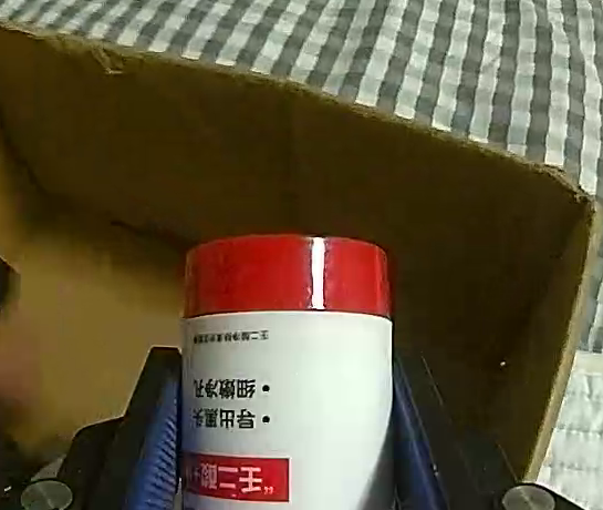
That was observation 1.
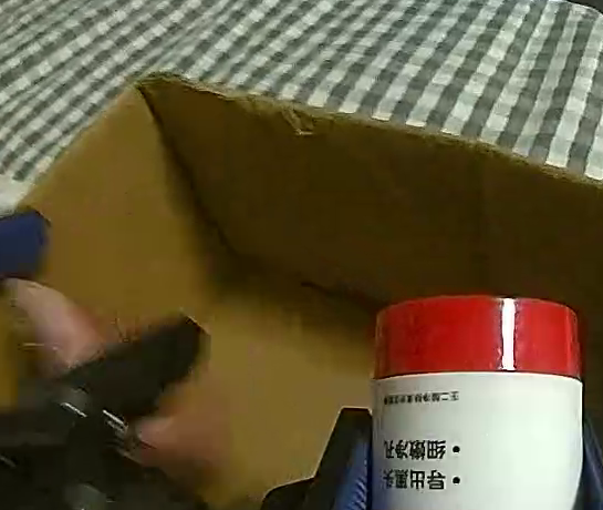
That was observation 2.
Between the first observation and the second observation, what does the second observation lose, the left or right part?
Right.
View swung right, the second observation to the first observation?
Yes.
